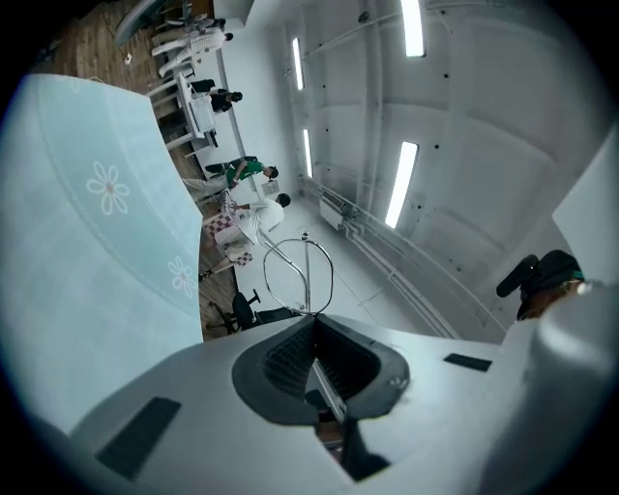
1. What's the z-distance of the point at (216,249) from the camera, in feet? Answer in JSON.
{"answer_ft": 8.9}
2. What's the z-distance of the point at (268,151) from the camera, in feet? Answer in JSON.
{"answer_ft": 12.7}
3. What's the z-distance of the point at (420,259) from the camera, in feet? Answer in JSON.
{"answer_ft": 8.0}
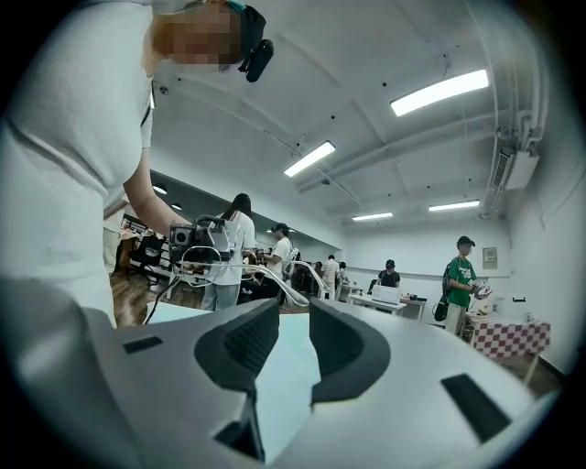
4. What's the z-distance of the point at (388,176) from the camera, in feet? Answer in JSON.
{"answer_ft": 9.6}
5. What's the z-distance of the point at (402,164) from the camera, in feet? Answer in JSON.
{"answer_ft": 7.8}
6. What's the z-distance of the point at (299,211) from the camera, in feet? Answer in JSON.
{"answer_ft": 15.4}
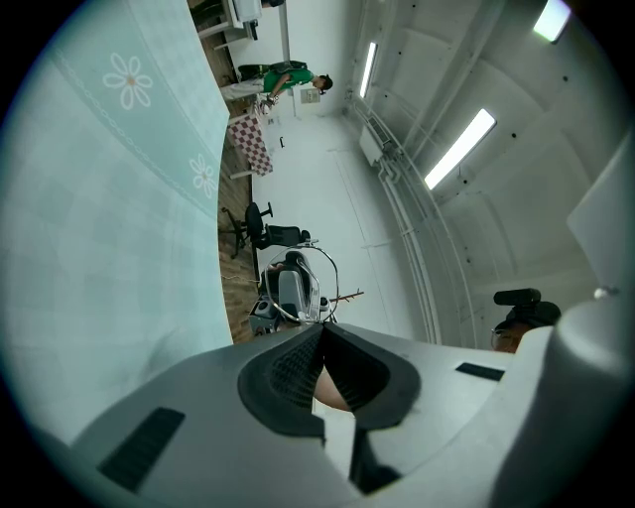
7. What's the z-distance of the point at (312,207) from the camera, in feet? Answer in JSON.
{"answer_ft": 9.1}
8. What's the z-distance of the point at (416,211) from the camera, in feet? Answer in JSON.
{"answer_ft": 8.6}
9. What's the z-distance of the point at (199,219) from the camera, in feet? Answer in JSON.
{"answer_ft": 1.2}
